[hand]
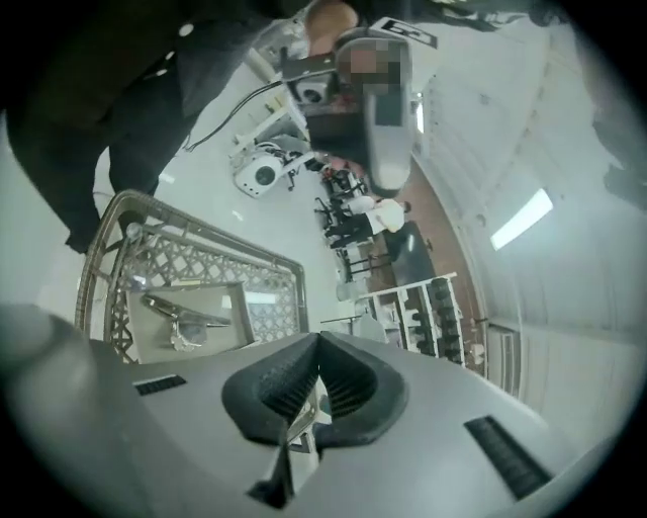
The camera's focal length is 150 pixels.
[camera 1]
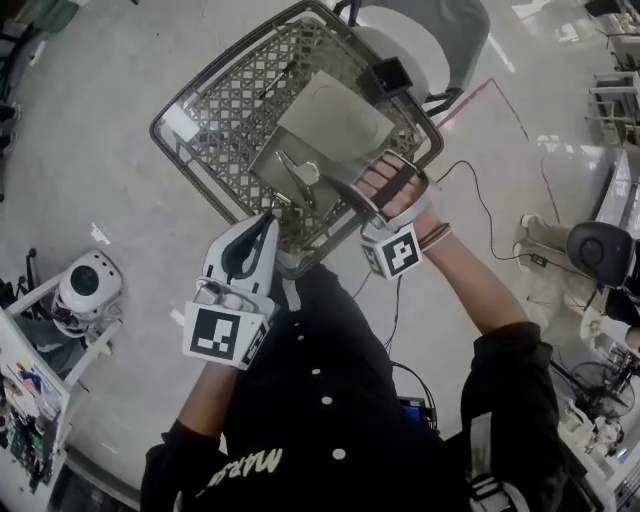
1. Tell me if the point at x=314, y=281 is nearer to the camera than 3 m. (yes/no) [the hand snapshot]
Yes
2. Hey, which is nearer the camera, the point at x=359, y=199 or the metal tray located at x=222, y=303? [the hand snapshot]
The metal tray located at x=222, y=303
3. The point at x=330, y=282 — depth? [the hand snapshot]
Approximately 2.49 m
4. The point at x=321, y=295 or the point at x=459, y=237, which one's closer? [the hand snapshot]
The point at x=321, y=295
